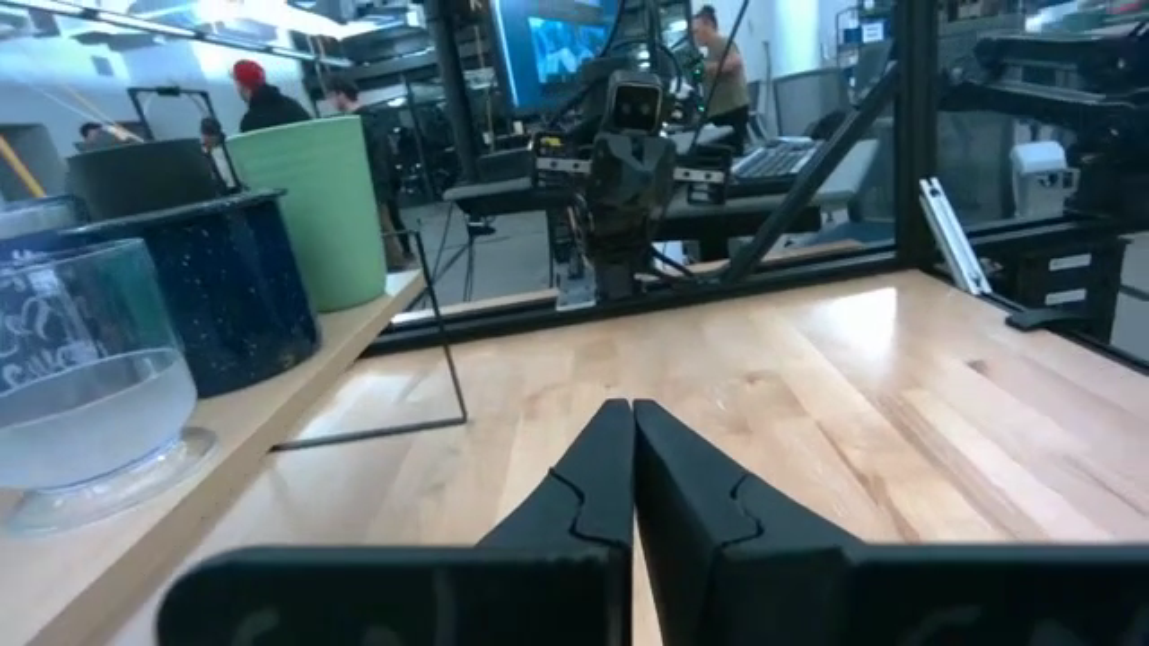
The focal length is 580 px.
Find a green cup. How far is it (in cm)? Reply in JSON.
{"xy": [306, 158], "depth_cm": 35.9}
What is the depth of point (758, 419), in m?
0.451
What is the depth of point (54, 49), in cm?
391.2
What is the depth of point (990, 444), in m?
0.373
